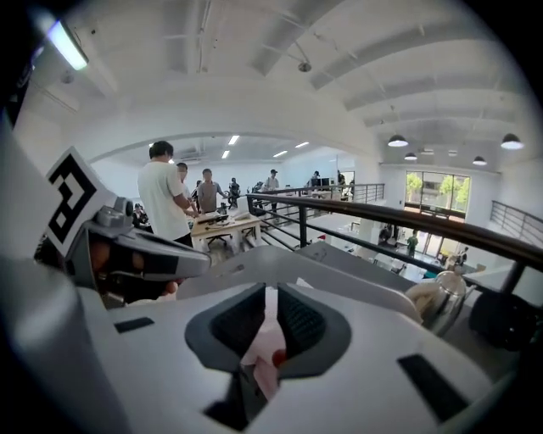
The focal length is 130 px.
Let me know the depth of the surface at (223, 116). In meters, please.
1.728 meters, roughly.
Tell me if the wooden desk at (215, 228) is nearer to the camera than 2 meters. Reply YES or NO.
YES
